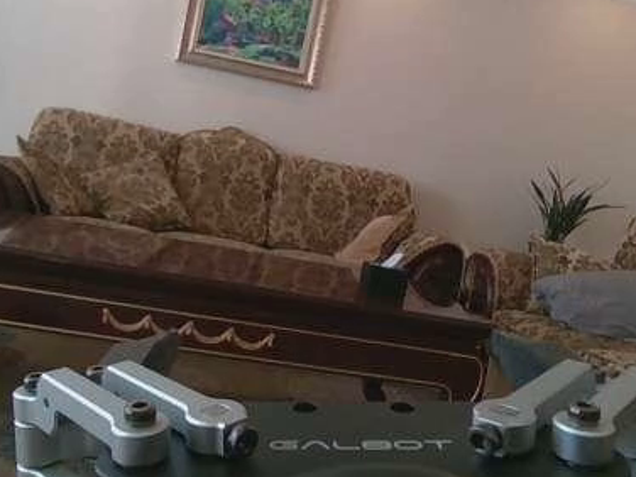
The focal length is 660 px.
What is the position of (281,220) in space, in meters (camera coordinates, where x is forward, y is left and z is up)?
(3.517, 0.194, 0.098)

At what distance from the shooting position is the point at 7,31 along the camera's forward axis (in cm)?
351.7

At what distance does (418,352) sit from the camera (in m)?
1.872

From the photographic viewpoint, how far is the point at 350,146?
3.889 m

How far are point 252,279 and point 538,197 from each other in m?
2.574

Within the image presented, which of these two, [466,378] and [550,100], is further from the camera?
[550,100]

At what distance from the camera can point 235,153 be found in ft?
11.560

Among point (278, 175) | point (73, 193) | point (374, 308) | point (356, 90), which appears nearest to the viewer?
point (374, 308)

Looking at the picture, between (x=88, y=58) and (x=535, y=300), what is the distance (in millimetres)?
2652

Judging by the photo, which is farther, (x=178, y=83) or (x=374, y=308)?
(x=178, y=83)

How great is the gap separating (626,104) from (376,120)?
1.628 m

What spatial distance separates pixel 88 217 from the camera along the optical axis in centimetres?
306.9

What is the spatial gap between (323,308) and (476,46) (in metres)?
2.710

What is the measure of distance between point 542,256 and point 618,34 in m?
2.144

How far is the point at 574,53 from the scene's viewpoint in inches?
159.72

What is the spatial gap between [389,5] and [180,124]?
4.642 ft

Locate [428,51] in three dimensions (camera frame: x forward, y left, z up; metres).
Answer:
(3.904, -0.661, 1.119)

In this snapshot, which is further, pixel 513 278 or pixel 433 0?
pixel 433 0

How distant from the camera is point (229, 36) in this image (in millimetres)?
3706

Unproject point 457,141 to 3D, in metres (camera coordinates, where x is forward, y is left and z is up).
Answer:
(3.984, -0.840, 0.590)

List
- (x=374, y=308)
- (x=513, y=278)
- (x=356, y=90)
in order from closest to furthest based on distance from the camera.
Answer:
(x=374, y=308), (x=513, y=278), (x=356, y=90)

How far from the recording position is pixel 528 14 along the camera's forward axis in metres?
3.985

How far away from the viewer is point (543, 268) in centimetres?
272.9
